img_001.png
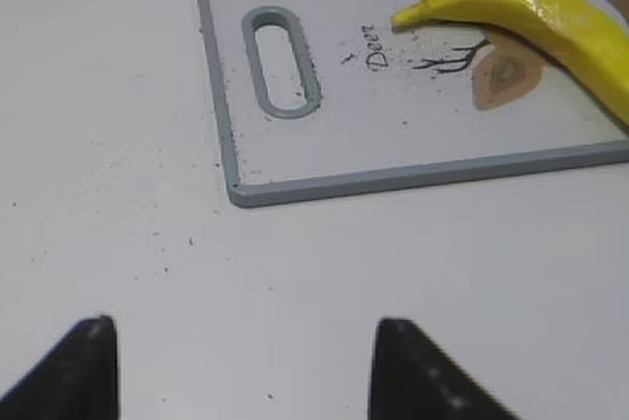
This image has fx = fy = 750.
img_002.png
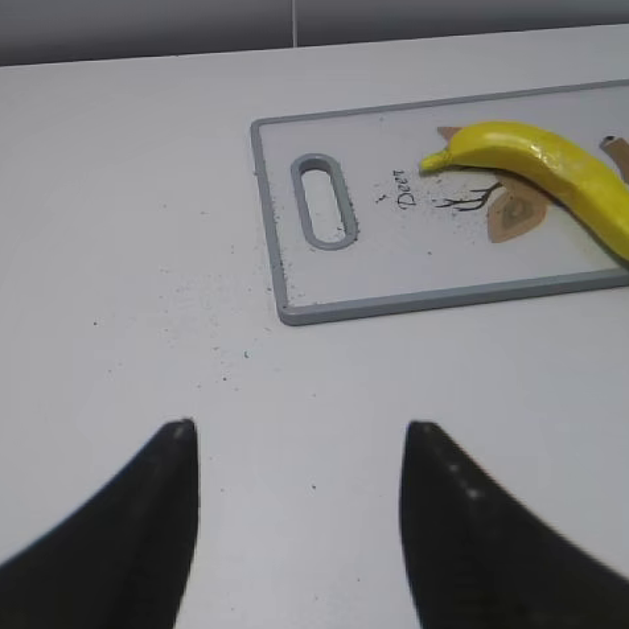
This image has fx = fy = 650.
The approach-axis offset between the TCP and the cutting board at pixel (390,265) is 33.5 cm.
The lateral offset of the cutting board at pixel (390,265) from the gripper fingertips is 6.8 cm to the right.
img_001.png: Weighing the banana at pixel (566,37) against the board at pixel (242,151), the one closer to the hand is the board.
